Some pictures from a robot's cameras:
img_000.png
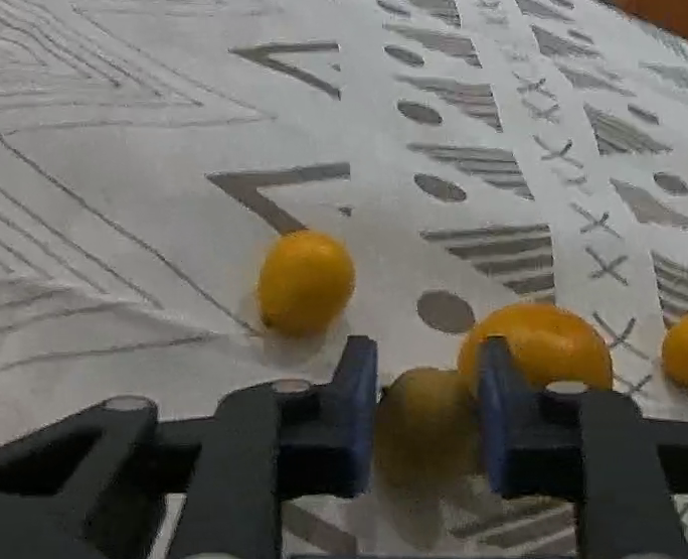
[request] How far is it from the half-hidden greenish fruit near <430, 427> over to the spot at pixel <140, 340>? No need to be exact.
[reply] Approximately 7 cm.
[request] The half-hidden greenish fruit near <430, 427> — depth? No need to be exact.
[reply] Approximately 15 cm.
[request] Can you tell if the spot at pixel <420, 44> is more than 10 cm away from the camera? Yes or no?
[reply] Yes.
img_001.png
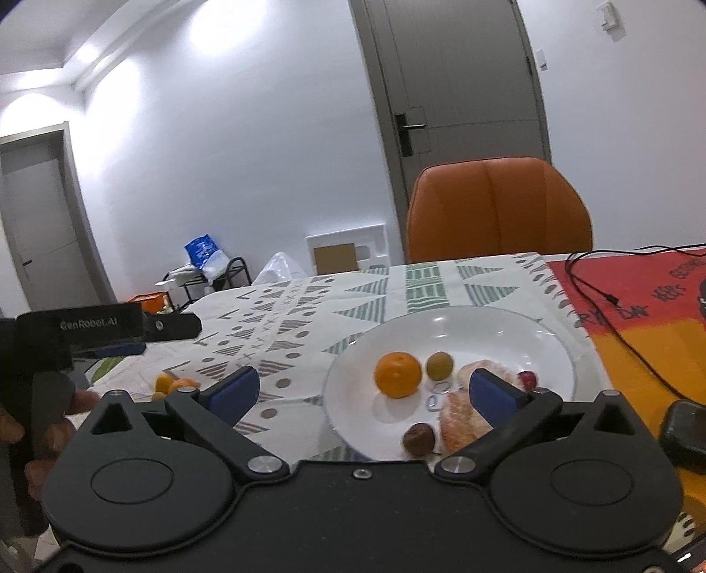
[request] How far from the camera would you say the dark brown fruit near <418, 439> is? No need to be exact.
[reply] Approximately 21 cm.
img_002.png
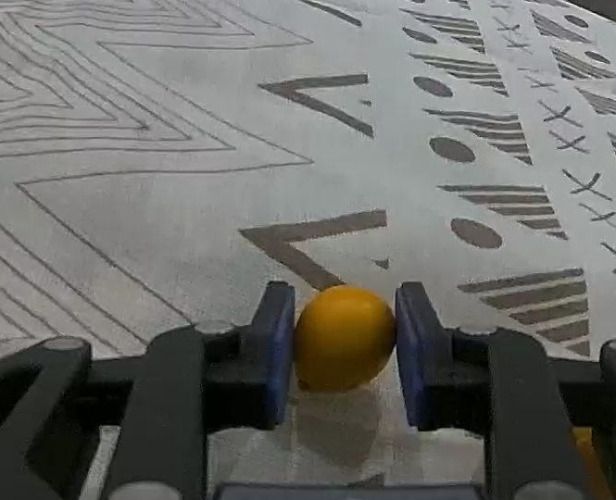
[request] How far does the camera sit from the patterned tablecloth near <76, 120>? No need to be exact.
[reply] Approximately 20 cm.
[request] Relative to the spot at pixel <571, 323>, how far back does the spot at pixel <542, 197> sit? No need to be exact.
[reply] Approximately 4 cm.
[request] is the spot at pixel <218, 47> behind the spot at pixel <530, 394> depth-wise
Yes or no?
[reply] Yes.
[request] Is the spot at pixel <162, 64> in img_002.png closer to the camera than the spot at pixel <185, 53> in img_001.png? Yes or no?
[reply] Yes.
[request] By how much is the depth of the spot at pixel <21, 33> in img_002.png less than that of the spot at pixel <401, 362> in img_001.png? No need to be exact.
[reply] 5 cm.
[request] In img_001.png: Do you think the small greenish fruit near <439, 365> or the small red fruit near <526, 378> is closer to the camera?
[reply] The small red fruit.
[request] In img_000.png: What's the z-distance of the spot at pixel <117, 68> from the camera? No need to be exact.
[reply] Approximately 23 cm.
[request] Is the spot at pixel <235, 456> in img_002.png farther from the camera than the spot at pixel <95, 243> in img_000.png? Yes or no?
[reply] No.
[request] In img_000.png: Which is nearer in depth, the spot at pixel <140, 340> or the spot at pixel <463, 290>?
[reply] The spot at pixel <140, 340>.
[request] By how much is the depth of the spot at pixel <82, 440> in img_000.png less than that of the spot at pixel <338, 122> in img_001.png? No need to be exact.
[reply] 149 cm.
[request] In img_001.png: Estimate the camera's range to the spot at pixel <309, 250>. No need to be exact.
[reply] Approximately 188 cm.
